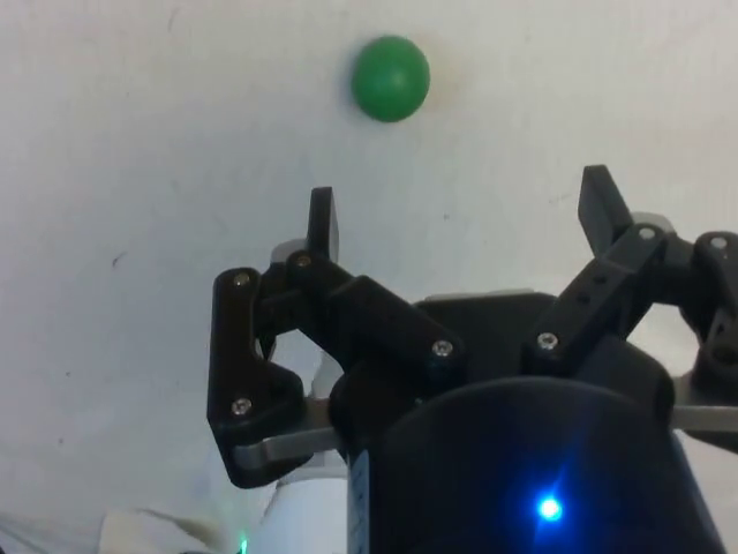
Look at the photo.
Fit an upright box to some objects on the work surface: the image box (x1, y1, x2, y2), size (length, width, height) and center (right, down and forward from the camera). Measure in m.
1. green ball: [352, 36, 430, 122]; [0.039, 0.038, 0.041]; [0.012, -0.112, 0.385] m

